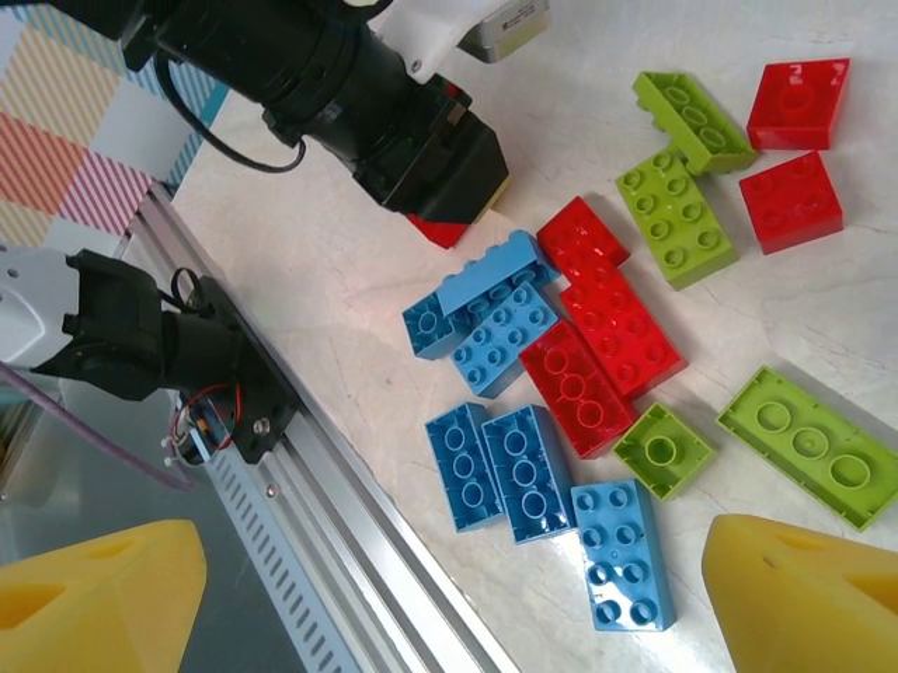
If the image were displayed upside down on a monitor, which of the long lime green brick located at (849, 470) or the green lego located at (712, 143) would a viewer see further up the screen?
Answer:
The long lime green brick.
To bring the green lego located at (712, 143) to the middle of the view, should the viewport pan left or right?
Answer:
Right.
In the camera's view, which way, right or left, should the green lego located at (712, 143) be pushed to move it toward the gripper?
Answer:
Left.
